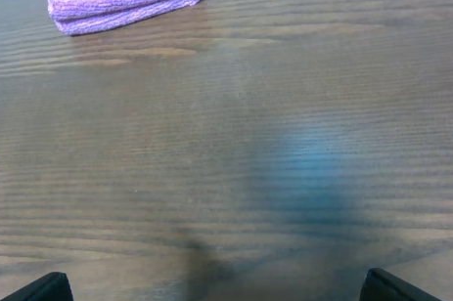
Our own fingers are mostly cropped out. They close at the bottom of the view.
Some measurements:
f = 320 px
(1) Which way is the purple cloth at 84,16 from the gripper, left or right?
Solution: left
(2) Along the approach direction, how far must the gripper still advance to reach the purple cloth at 84,16?
Solution: 267 mm
(3) Given the wrist camera frame, should the end effector be moved up or down to point directly at the purple cloth at 84,16?
Solution: up
